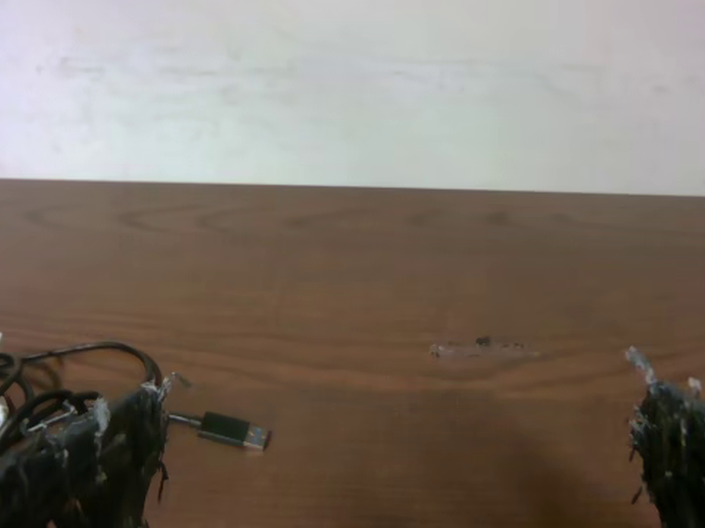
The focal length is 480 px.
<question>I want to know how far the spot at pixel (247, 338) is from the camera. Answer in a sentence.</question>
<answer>The camera sees the spot at pixel (247, 338) at a depth of 378mm.</answer>
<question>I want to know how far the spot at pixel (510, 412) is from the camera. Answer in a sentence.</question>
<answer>The camera sees the spot at pixel (510, 412) at a depth of 303mm.</answer>
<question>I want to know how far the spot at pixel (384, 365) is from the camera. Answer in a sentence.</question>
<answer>The camera sees the spot at pixel (384, 365) at a depth of 344mm.</answer>
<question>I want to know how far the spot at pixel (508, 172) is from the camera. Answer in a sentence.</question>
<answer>The camera sees the spot at pixel (508, 172) at a depth of 590mm.</answer>
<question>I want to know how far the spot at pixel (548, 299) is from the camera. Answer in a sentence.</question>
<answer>The camera sees the spot at pixel (548, 299) at a depth of 402mm.</answer>
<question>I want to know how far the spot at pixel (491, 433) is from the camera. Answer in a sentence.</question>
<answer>The camera sees the spot at pixel (491, 433) at a depth of 289mm.</answer>
